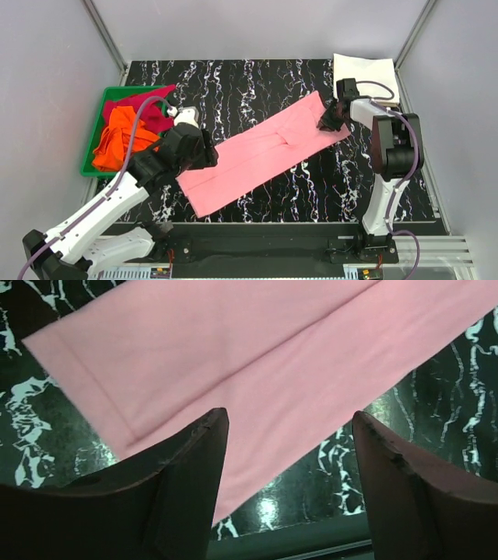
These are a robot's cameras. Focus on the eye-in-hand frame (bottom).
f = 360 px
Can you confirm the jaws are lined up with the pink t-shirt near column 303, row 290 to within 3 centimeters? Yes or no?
no
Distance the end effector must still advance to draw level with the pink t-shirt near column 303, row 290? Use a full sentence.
Ignoring sideways offset, the pink t-shirt near column 303, row 290 is ahead of the fingertips along the tool axis by 191 millimeters.
